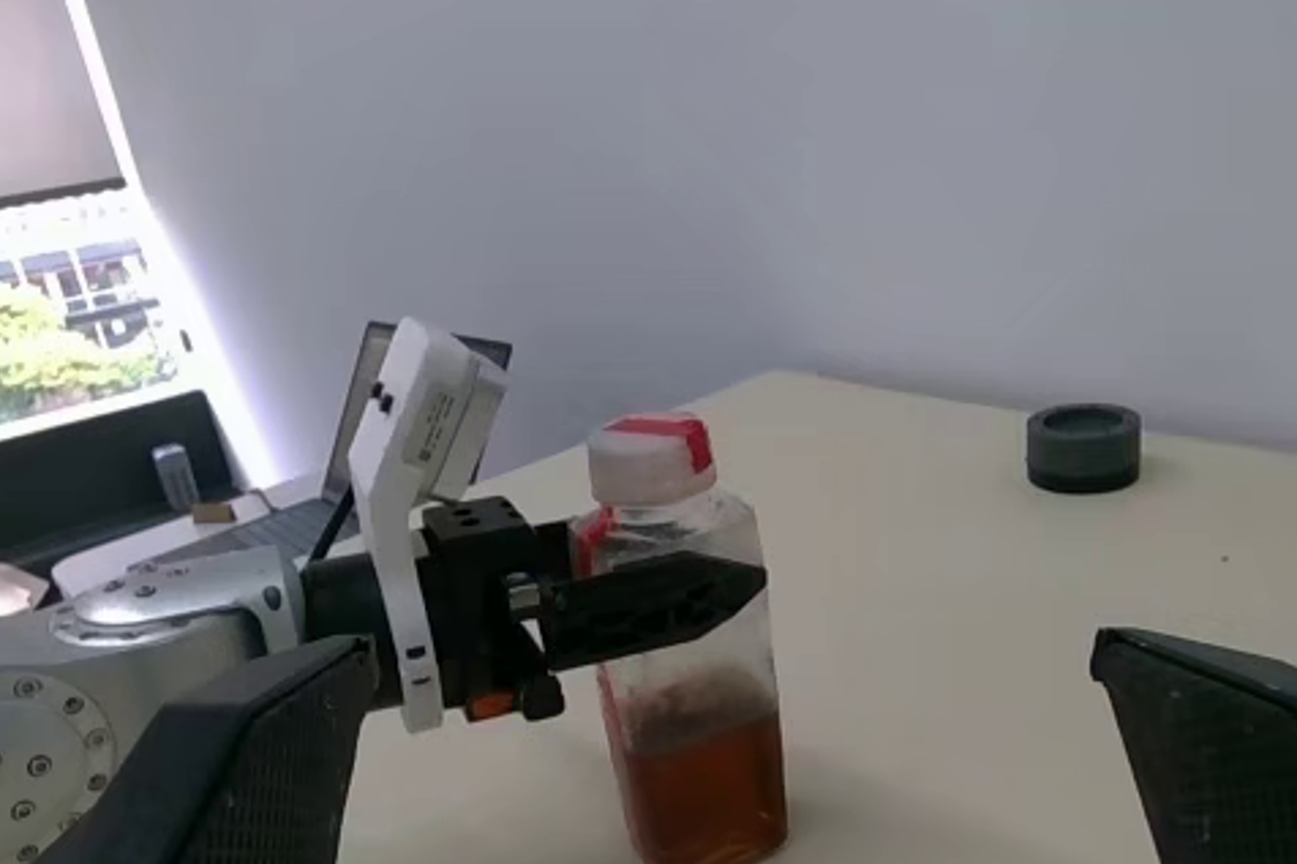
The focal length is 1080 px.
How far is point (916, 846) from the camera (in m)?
0.38
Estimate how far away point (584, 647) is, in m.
0.33
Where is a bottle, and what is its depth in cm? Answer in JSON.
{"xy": [693, 729], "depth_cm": 36.1}
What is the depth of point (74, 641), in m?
0.28
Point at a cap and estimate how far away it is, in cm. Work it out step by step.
Position in the image: (652, 459)
Edges: (588, 465), (713, 454)
Size in pixels = √((713 - 588)² + (465 - 454)²) = 125 px
Actual size ≈ 4.0 cm
Depth = focal length · actual size / size in pixels = 1080 · 4.0 / 125 = 34.6 cm
